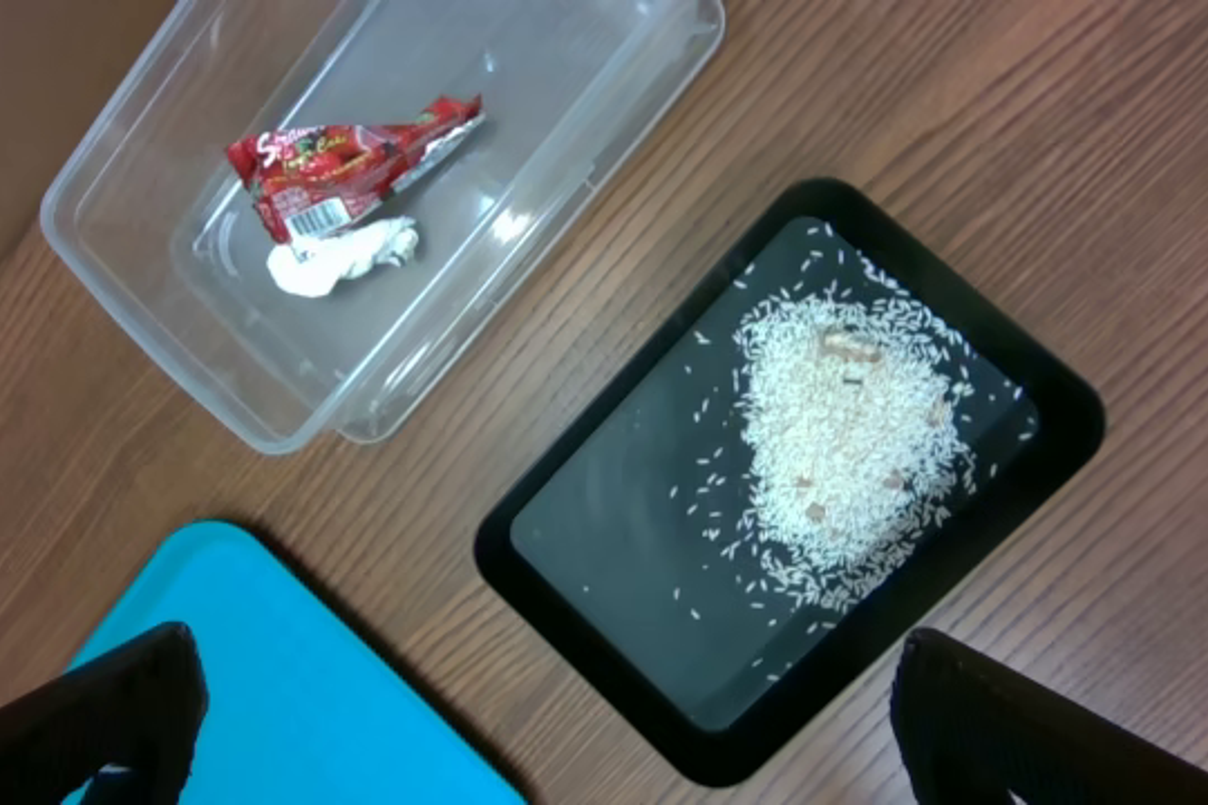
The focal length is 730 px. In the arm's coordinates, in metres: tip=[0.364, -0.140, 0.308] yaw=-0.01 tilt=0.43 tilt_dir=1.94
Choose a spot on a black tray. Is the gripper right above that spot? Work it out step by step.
Black tray: pixel (598, 557)
Where the gripper would land: (642, 442)
Offset right in the image ≈ -0.024 m
Offset up in the image ≈ -0.067 m
Image right, in the arm's axes = (cos(yaw), sin(yaw)) = (cos(-0.01), sin(-0.01)) = (1.000, -0.010)
Image up, in the arm's axes = (-sin(yaw), cos(yaw)) = (0.010, 1.000)
Move = offset right · image right + offset up · image up = -0.024 · (1.000, -0.010) + (-0.067) · (0.010, 1.000) = (-0.025, -0.067) m
Goal = tip + move = (0.364, -0.140) + (-0.025, -0.067) = (0.339, -0.207) m
Distance to move = √((-0.025)² + (-0.067)²) = 0.072 m
Lined up (within 0.02 m)? 0.072 ≥ 0.02, so no
